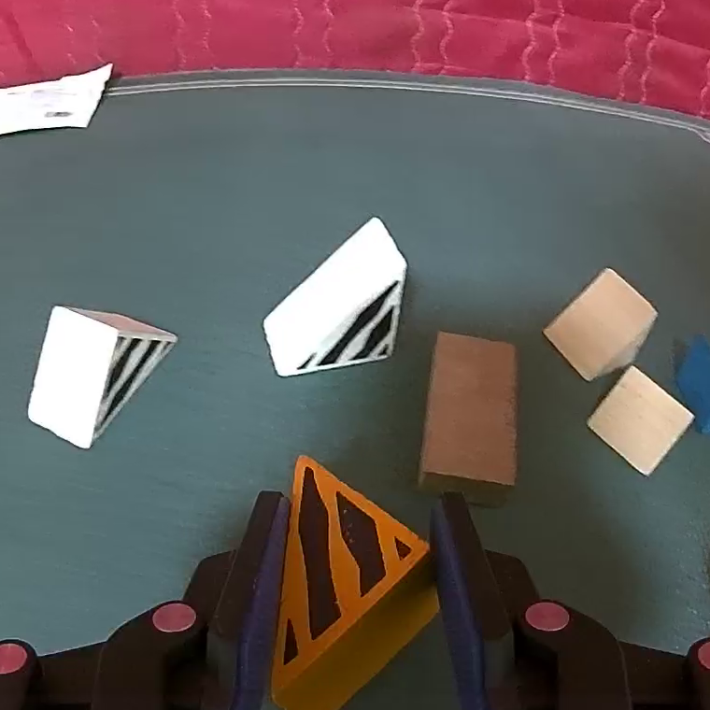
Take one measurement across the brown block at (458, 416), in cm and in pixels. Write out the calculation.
Physical size ~ 2.9 cm
Edges: (425, 413), (516, 422)
Size in pixels = sqrt((516 - 425)**2 + (422 - 413)**2) = 91 px
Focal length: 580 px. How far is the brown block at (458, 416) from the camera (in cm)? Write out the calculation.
Distance = focal length * physical size / size in pixels = 580 * 2.9 / 91 = 18.5 cm
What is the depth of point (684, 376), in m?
0.207
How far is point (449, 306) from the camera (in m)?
0.236
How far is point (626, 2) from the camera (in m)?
0.408
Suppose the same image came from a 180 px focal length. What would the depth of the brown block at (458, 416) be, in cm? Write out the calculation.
Distance = focal length * physical size / size in pixels = 180 * 2.9 / 91 = 5.7 cm
